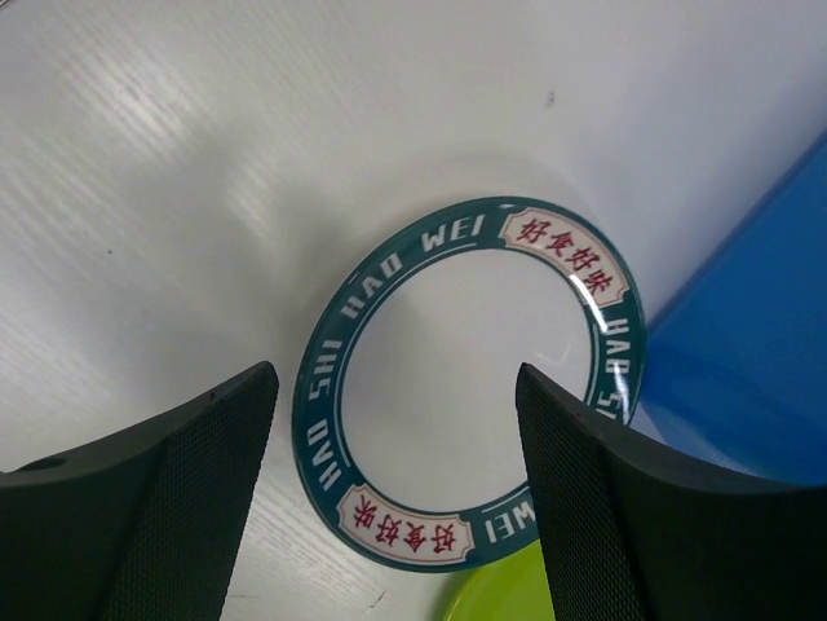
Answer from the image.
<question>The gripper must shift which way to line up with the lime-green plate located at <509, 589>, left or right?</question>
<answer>Right</answer>
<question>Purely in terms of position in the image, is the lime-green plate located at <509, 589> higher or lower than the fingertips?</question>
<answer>Lower</answer>
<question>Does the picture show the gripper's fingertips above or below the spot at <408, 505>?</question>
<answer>Above</answer>
